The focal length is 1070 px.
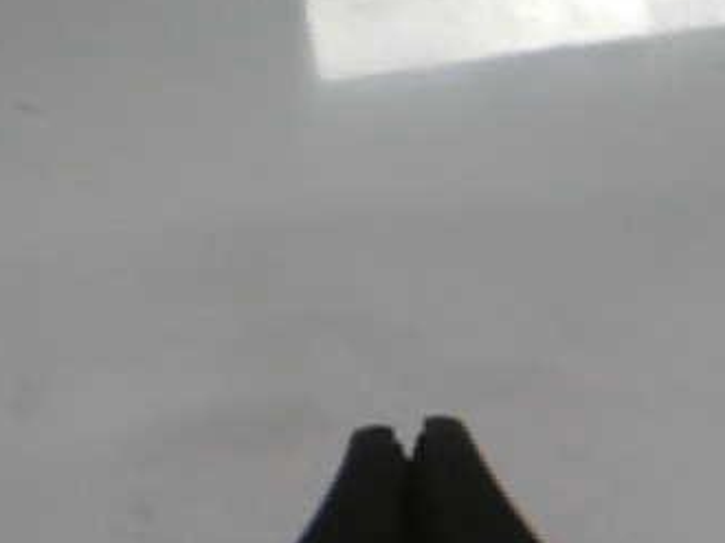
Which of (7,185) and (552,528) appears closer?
(552,528)

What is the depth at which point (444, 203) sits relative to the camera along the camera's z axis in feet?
0.58

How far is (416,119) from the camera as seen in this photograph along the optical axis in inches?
7.06

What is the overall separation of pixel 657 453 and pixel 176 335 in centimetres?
7.9

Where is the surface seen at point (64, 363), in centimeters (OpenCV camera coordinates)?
(-4.9, 1.5, 18.3)

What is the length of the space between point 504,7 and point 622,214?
0.04 metres

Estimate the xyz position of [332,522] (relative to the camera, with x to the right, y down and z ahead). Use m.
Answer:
(-0.002, 0.021, 0.093)

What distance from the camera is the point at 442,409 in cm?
17.0

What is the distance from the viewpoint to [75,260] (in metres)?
0.19

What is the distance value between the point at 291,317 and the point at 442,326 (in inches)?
0.99

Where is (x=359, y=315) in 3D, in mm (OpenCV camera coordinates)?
(0, 7, 175)

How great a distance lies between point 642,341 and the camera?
0.544 feet

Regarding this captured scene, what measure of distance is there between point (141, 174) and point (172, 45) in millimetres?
24

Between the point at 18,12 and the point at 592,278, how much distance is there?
4.47 inches

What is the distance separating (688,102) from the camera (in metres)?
0.17

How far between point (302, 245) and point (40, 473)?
5.6cm

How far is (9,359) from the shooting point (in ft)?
0.61

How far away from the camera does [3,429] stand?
18.3 centimetres

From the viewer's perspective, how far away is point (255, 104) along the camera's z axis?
185mm

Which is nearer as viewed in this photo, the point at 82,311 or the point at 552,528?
the point at 552,528
